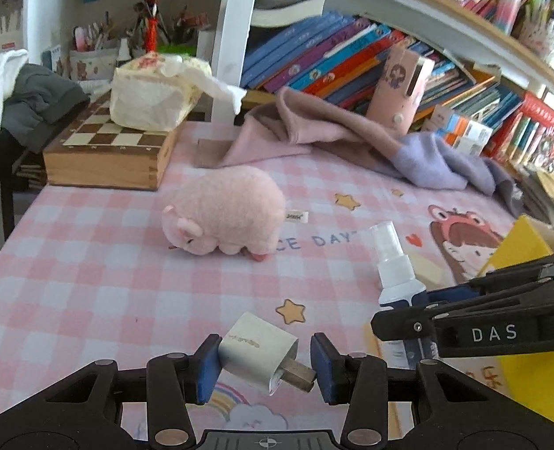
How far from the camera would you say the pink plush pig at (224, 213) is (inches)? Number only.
10.4

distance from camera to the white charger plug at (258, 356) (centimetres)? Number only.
12.4

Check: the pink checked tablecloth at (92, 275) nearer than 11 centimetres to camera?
no

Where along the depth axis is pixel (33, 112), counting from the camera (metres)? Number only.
0.385

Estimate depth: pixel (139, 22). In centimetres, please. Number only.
56.9

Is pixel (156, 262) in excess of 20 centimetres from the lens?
yes

